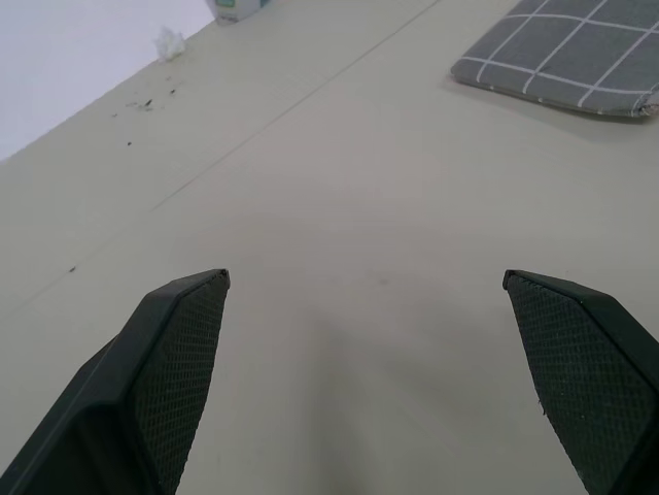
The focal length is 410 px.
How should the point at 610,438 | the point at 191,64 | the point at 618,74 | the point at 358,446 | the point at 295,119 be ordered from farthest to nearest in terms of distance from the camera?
the point at 191,64 > the point at 295,119 > the point at 618,74 > the point at 358,446 > the point at 610,438

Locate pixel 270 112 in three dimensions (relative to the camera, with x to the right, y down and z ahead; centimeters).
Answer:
(-5.1, -11.7, 34.7)

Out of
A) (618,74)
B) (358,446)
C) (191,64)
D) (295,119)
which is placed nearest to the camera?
(358,446)

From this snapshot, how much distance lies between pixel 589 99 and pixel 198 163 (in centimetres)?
27.5

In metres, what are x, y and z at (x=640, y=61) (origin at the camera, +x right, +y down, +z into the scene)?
(0.160, -0.097, 0.208)

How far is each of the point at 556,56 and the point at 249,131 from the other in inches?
8.84

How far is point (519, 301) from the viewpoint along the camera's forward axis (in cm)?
9.5

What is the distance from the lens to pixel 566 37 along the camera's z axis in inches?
9.64

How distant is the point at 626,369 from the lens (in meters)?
0.060

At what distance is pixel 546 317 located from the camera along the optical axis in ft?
0.274

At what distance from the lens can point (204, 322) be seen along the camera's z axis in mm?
86

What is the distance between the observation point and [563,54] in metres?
0.237

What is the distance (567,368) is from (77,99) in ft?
2.139

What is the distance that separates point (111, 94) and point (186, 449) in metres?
0.618

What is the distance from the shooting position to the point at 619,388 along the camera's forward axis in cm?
6.2

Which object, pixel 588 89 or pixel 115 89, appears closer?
pixel 588 89

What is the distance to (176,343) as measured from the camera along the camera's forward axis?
0.070m

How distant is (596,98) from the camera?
203 mm

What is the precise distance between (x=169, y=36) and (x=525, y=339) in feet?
2.043

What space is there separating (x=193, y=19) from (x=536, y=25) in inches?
19.49

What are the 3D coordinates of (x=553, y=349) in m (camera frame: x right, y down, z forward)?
(0.045, 0.020, 0.081)

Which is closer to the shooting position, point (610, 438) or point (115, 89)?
point (610, 438)

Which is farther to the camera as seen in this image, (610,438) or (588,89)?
(588,89)
